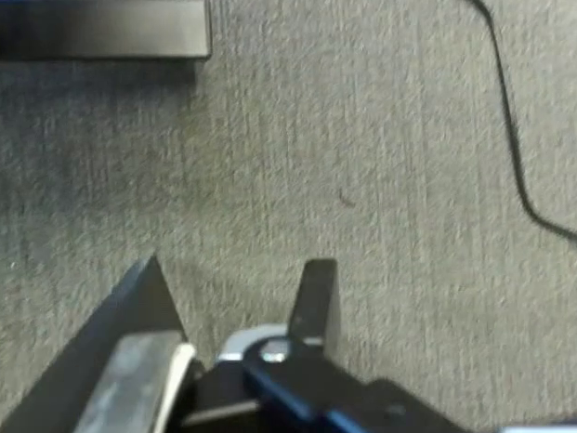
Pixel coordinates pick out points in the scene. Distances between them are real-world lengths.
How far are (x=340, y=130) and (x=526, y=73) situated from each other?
1.116 feet

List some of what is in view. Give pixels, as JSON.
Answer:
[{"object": "cable", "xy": [507, 109]}]

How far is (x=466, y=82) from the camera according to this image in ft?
3.527

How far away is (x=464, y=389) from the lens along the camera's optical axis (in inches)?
42.81

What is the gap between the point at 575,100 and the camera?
1.113 meters

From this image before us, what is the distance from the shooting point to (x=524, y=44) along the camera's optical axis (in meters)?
1.093

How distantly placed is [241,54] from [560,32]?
0.541m

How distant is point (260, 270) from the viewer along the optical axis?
1024 mm

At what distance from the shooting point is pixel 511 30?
3.571 feet

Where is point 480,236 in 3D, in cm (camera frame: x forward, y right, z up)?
(108.4, 31.4, -3.3)

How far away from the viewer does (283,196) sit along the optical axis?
40.39 inches

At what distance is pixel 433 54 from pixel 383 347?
1.551 feet

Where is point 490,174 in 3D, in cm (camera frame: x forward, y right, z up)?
(108.6, 33.1, 7.0)

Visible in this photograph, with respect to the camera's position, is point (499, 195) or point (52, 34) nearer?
point (52, 34)

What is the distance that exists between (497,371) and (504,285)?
144 mm

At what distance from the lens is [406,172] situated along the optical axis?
105.7 cm
